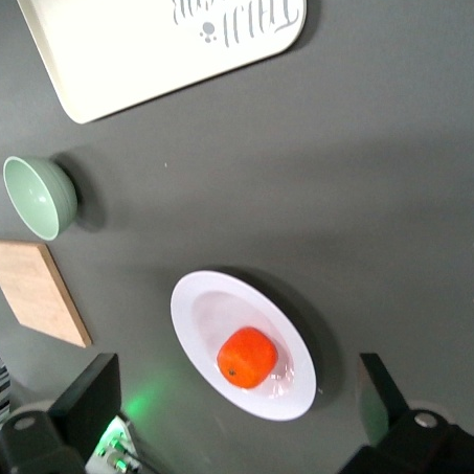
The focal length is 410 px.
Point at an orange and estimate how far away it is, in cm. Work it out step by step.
Position in the image: (247, 356)
Edge pixels: (226, 379), (268, 338)
Size in the image = sqrt((268 - 226)^2 + (379 - 338)^2) = 59 px
Physical size: about 7.0 cm
Depth = focal length * physical size / size in the image = 410 * 7.0 / 59 = 48.6 cm
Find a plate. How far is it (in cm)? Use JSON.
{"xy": [194, 305], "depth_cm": 52.8}
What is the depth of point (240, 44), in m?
0.360
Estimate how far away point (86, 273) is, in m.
0.734
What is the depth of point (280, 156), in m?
0.389
